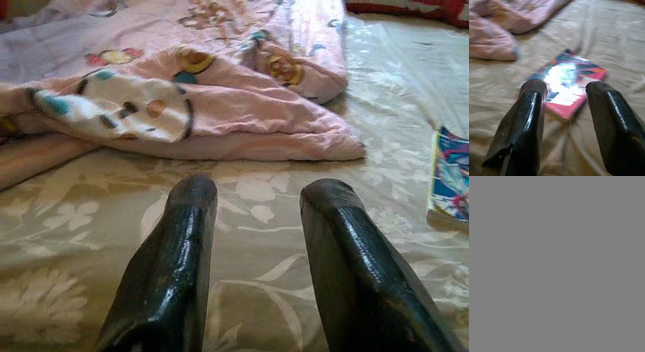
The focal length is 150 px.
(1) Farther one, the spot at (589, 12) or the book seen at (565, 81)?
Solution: The spot at (589, 12).
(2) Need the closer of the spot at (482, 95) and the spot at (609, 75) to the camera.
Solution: The spot at (482, 95).
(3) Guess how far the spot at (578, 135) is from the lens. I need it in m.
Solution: 0.287 metres.
